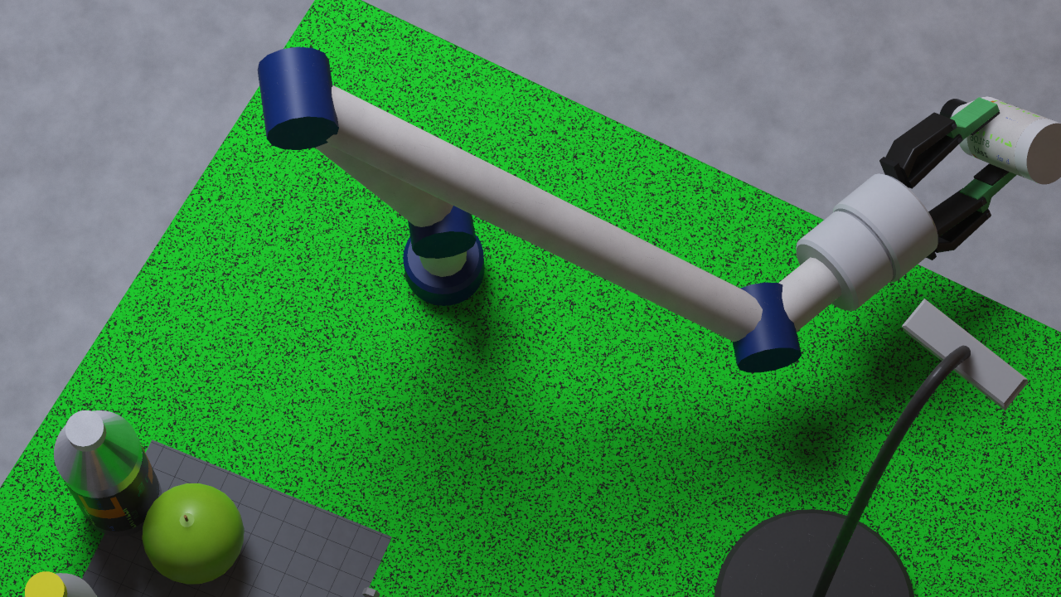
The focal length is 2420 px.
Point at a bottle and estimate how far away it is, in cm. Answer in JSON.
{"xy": [106, 471], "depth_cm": 192.7}
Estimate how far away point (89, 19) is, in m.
3.19
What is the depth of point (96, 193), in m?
3.09
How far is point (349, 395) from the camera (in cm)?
210.0
